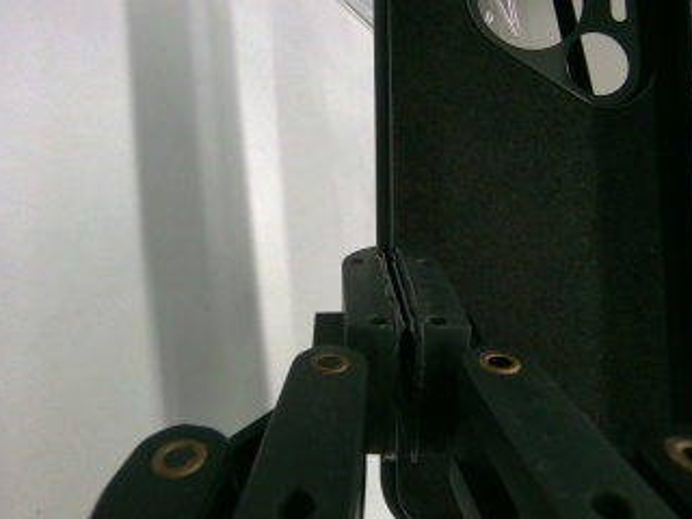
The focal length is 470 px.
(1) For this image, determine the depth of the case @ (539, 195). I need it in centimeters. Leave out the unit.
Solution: 10.7
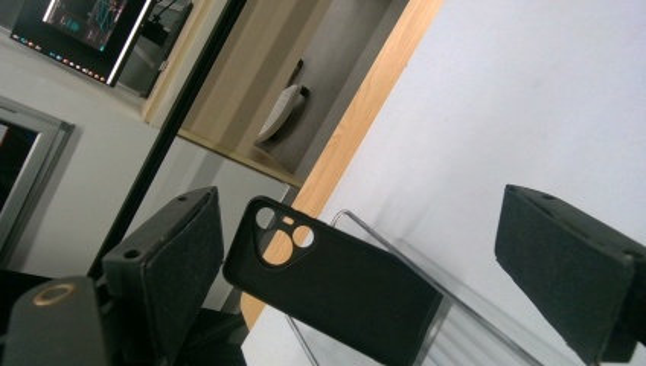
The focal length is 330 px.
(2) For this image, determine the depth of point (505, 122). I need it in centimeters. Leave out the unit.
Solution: 26.8
